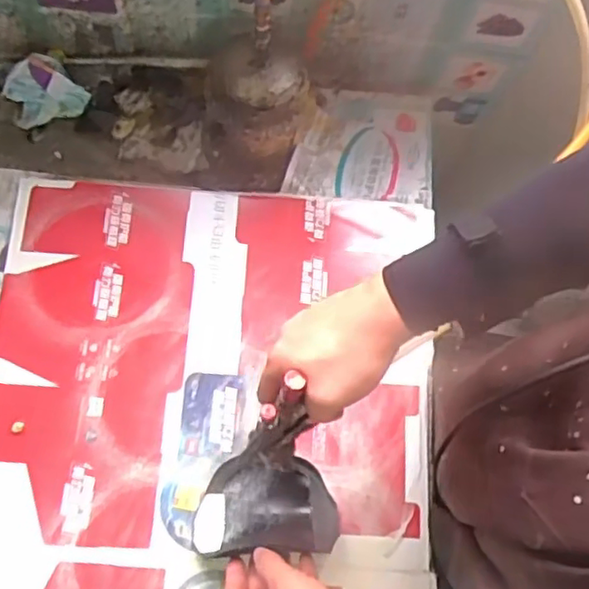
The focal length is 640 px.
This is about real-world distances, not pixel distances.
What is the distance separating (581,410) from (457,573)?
9.49 inches

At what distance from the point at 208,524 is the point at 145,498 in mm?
71

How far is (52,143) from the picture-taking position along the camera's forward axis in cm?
78.8

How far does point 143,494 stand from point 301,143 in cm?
42.5

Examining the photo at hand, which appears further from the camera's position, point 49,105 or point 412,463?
point 49,105

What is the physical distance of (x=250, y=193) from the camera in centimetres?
75.2

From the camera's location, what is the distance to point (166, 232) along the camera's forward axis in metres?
0.741

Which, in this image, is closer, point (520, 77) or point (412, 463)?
point (412, 463)

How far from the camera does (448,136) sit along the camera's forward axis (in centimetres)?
91.2

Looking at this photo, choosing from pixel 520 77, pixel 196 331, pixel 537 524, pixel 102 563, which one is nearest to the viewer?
pixel 537 524

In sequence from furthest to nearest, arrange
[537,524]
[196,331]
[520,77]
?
[520,77] > [196,331] > [537,524]

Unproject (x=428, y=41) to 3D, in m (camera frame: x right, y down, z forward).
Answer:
(0.155, -0.292, 0.737)

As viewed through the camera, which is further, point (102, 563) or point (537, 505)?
point (102, 563)

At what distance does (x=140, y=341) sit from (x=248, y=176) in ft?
0.774

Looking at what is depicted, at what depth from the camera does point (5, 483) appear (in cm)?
64.2

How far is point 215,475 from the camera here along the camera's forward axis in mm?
649

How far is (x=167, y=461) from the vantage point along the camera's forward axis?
0.660m

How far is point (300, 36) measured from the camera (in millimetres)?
753

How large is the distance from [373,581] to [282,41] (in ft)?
1.989

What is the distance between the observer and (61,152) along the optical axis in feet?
2.576

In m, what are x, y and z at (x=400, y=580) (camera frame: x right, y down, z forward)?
(0.105, 0.282, 0.628)

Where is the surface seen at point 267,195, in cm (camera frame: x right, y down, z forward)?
(-3.2, -11.6, 74.6)

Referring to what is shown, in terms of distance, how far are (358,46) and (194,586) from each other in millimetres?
621
